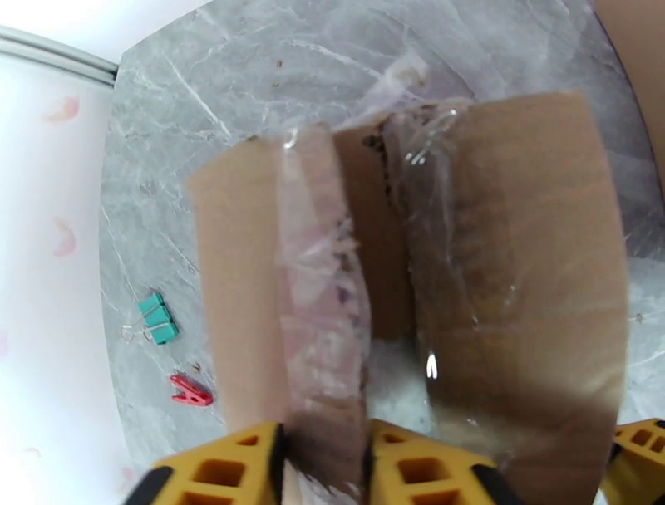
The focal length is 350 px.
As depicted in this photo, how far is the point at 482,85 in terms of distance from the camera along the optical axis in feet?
0.723

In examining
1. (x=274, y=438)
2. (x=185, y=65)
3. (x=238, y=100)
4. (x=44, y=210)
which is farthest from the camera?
(x=44, y=210)

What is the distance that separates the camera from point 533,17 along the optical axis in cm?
19.5

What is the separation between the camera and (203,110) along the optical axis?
317mm

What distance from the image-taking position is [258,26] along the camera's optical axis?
0.292 meters

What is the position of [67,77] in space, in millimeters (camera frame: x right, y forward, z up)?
(-389, 352, 276)

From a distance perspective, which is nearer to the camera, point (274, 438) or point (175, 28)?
point (274, 438)

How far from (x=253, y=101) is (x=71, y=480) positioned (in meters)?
0.579

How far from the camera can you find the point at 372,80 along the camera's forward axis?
25.2cm

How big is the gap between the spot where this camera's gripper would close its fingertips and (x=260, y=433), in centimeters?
2.2

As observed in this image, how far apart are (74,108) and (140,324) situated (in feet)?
1.135

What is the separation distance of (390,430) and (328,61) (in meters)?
0.284

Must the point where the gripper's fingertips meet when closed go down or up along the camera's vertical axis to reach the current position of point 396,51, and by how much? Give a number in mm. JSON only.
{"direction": "up", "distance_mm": 219}

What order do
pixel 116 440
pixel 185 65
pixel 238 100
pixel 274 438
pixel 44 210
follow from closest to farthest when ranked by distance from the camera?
pixel 274 438, pixel 238 100, pixel 185 65, pixel 44 210, pixel 116 440

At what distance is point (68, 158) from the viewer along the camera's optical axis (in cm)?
38.7

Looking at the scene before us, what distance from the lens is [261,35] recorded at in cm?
29.1

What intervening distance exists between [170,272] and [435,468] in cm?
32.8

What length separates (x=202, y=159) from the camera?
31.7 cm

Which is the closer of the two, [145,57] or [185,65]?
[185,65]

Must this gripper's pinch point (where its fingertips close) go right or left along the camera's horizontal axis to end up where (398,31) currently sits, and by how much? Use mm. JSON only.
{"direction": "right", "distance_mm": 60}

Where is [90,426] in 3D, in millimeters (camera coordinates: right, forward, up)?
(-358, 389, -254)

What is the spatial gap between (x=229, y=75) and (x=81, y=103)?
0.975ft

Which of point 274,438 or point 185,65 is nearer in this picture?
point 274,438

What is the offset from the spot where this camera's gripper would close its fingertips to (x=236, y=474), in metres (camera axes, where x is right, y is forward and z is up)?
(-0.023, -0.022, -0.002)

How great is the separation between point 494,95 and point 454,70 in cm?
3.7

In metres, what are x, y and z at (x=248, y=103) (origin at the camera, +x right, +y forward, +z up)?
(-0.070, 0.296, 0.145)

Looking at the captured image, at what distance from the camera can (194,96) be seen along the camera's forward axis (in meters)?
0.322
